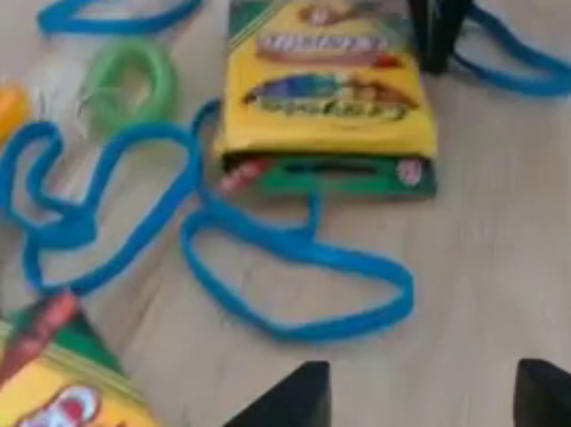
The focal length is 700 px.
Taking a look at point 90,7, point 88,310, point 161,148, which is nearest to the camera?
point 88,310

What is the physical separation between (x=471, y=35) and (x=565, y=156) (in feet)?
0.272

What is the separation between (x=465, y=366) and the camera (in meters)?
0.179

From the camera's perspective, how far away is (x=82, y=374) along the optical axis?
0.172m

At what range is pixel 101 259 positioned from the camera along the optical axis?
211 mm

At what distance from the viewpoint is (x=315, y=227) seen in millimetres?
217

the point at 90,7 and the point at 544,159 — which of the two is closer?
the point at 544,159

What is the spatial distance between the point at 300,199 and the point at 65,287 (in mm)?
77

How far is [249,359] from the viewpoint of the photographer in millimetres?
183

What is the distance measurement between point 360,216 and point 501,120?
0.245 ft

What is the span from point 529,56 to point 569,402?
226mm

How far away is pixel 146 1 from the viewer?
32.2 cm

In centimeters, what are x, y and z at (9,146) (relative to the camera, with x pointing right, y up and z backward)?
(-9.3, 2.2, -24.6)

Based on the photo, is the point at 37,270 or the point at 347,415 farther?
the point at 37,270

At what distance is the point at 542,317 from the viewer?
0.623 ft

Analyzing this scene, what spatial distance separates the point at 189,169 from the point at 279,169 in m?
0.030

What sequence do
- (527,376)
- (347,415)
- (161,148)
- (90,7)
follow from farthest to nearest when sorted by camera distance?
(90,7) > (161,148) > (347,415) > (527,376)

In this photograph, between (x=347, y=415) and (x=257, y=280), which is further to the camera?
(x=257, y=280)

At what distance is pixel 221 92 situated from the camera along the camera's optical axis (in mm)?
272

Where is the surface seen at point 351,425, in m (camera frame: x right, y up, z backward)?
(0.017, -0.053, -0.167)

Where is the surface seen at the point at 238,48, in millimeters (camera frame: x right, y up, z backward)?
(-17, 61, -266)

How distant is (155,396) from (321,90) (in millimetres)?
122

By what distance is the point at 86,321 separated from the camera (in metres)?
0.185
